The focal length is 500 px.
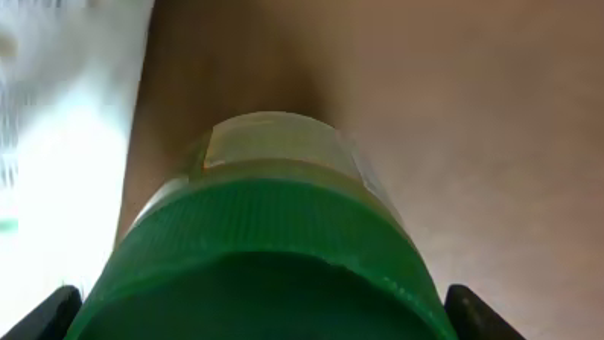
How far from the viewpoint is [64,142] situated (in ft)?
0.454

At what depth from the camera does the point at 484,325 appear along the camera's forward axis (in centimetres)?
8.1

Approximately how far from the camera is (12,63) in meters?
0.119

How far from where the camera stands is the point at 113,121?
152 millimetres

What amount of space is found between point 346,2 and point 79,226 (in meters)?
0.115

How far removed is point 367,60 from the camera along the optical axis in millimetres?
174

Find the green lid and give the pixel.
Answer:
(262,288)

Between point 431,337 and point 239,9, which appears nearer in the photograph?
point 431,337

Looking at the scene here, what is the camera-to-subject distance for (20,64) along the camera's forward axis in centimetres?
12.0

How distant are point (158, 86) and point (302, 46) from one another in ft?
0.171

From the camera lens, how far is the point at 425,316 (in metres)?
0.072

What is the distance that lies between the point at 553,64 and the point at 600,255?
0.250 ft

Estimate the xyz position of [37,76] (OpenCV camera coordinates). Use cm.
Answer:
(-7.0, -2.4, 12.3)

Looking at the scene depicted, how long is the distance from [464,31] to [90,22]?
123mm

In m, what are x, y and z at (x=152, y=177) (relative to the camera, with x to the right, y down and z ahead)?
(-0.055, 0.003, 0.177)

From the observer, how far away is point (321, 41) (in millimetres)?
170

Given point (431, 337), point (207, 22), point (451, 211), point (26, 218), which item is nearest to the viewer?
point (431, 337)

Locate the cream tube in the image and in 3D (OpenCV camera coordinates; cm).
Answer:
[47, 61], at (-6.8, -2.9, 12.4)

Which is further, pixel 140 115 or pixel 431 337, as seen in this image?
pixel 140 115
